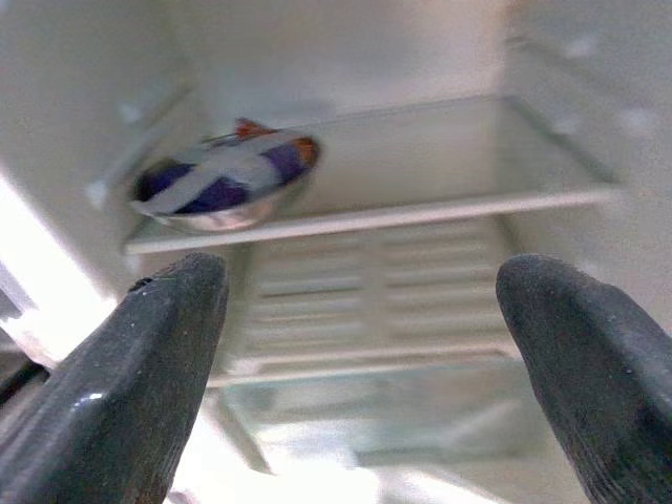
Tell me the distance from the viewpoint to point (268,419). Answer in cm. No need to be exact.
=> about 48 centimetres
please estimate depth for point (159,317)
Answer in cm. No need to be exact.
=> about 7 centimetres
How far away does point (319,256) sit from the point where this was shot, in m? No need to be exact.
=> about 0.51 metres
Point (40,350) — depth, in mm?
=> about 255 millimetres
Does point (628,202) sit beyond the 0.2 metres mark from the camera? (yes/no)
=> yes
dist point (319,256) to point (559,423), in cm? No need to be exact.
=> about 43 centimetres
